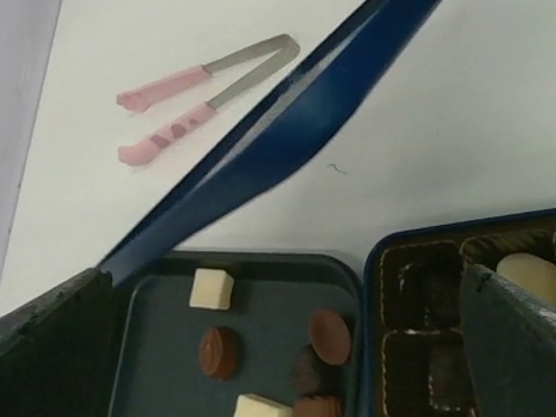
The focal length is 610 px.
What's the camera depth reading for the surface at (x=538, y=365)?
Looks like 0.098 meters.
What's the camera depth reading for the surface at (x=455, y=245)?
Looks like 0.292 meters.
What's the camera depth reading for the surface at (x=49, y=266)?
Looks like 0.578 meters.
What's the camera depth reading for the surface at (x=120, y=181)?
Looks like 0.546 meters.
What's the camera depth reading for the surface at (x=222, y=113)?
Looks like 0.488 meters.
What's the camera depth reading for the surface at (x=409, y=357)?
Looks like 0.305 meters.
What depth does the camera see the surface at (x=25, y=73) at?
That's 0.700 meters.
